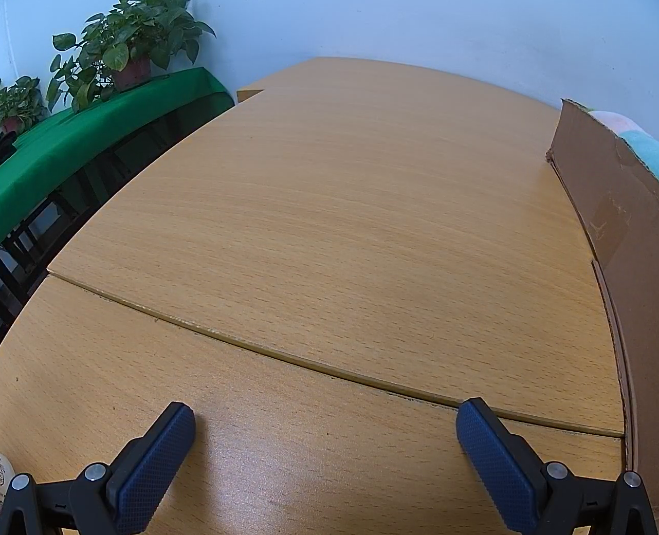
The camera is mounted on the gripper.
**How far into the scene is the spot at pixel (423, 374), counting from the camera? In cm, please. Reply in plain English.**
The camera is 12.3 centimeters from the spot at pixel (423, 374).

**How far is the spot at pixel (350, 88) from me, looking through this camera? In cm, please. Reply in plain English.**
Approximately 42.6 centimeters.

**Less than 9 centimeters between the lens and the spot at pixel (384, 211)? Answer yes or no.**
no

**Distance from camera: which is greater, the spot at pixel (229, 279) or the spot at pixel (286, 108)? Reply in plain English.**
Farther: the spot at pixel (286, 108)

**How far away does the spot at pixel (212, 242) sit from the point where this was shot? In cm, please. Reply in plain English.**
18.4 centimeters from the camera.

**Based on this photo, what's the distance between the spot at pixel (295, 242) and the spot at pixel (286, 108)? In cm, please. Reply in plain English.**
It comes to 25.5 centimeters.

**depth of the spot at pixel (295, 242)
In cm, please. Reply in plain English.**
Roughly 18.2 centimeters.

